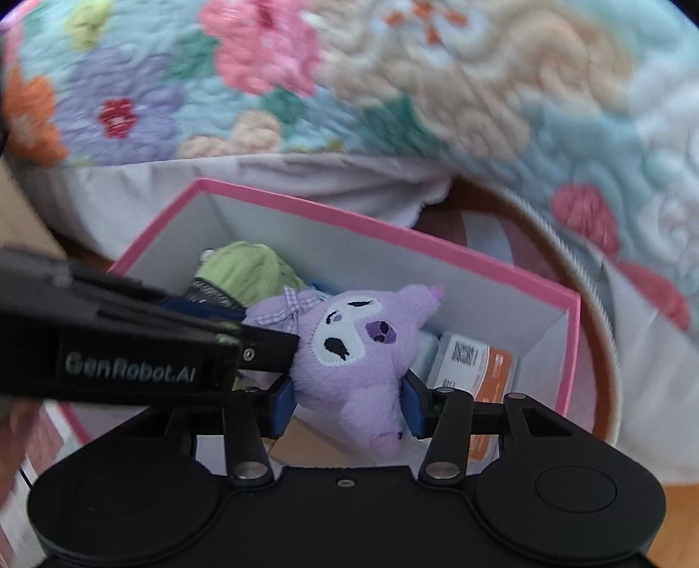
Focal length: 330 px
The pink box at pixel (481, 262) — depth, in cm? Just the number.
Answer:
15.1
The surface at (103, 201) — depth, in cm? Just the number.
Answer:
24.7
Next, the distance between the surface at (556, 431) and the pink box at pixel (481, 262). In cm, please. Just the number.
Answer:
9.8
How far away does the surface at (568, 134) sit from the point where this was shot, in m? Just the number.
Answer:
0.087
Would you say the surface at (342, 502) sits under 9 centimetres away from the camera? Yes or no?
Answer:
Yes.
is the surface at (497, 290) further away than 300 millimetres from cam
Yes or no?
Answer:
No.
